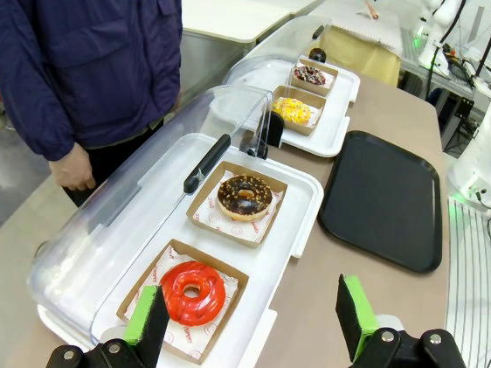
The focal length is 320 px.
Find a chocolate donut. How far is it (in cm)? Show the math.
Pixel: (243, 196)
Endpoints: (217, 197), (272, 197)
Size in pixels = 272 - 217 = 55 px
Actual size ≈ 9.2 cm
Distance from the camera = focal length × actual size / size in pixels = 320 × 9.2 / 55 = 53.5 cm
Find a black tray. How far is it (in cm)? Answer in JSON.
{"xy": [381, 205], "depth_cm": 58.6}
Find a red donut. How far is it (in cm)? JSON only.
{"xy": [197, 310], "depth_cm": 38.7}
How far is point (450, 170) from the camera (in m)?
0.88
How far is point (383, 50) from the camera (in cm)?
123.1
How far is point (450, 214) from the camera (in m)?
0.76
